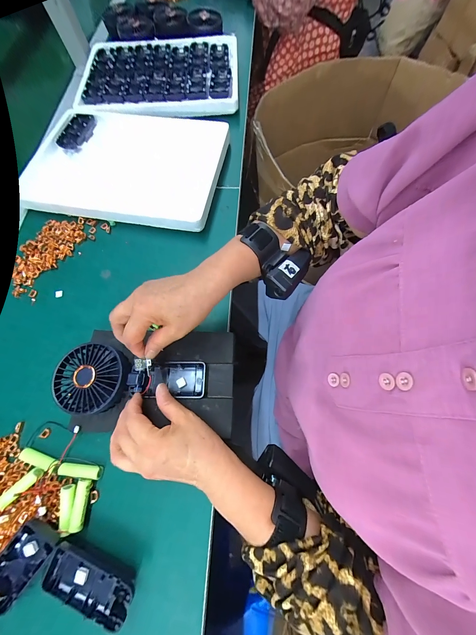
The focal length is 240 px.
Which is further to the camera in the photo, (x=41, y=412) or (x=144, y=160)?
(x=144, y=160)

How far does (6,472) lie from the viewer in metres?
0.303

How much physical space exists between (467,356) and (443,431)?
47 millimetres

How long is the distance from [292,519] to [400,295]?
8.96 inches

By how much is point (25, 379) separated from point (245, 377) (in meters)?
0.838

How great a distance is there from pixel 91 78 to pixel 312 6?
614 millimetres

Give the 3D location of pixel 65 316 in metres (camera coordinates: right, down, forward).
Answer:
(-0.274, -0.001, 0.383)

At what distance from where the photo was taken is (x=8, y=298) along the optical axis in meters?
0.386

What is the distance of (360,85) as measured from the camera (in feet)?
2.354

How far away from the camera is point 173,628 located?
253mm

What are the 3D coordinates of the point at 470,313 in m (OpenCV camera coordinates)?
(0.136, -0.003, 0.141)

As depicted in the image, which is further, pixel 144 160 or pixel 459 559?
pixel 144 160

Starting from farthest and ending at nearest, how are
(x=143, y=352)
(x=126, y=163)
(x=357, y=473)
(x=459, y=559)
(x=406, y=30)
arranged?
1. (x=406, y=30)
2. (x=126, y=163)
3. (x=143, y=352)
4. (x=357, y=473)
5. (x=459, y=559)

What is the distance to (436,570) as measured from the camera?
0.446ft

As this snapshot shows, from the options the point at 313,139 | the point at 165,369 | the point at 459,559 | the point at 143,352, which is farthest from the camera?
the point at 313,139

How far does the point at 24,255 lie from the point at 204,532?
0.504m

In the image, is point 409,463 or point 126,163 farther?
point 126,163

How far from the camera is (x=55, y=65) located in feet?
2.820

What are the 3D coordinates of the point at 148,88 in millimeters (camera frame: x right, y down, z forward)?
(-190, -483, 509)

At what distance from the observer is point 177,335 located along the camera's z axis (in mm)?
263

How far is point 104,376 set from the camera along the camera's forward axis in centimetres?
29.4

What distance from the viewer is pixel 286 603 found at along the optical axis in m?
0.201

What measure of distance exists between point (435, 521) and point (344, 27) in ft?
3.690
